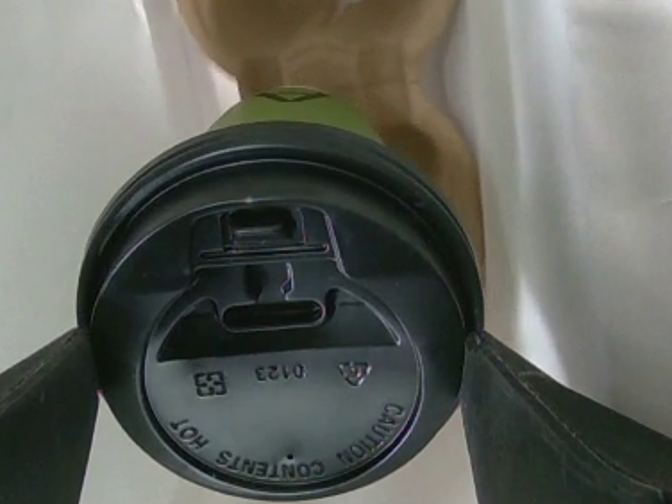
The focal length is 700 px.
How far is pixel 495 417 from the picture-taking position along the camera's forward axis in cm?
11.7

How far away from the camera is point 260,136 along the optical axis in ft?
0.441

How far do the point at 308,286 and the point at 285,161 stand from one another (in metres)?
0.024

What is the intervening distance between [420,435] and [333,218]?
55 millimetres

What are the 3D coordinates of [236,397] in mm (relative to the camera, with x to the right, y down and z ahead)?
(-21, 30, 144)

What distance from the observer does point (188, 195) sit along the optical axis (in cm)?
13.0

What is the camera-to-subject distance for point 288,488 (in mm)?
156

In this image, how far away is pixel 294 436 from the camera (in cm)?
15.0

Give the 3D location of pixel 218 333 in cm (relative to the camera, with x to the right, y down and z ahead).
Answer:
(-2.3, 1.6, 13.8)

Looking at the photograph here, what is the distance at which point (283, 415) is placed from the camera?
14.7 cm

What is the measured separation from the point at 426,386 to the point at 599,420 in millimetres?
54

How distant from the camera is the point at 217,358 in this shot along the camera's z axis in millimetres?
140

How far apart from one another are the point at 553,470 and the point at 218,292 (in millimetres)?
70

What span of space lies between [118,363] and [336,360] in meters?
0.044

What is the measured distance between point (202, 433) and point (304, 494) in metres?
0.028

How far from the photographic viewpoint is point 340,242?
5.16 inches

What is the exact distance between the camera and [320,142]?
13.5 centimetres

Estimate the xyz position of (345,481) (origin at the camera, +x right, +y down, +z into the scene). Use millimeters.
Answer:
(2, 51, 157)

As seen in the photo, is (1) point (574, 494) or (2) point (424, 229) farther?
(2) point (424, 229)
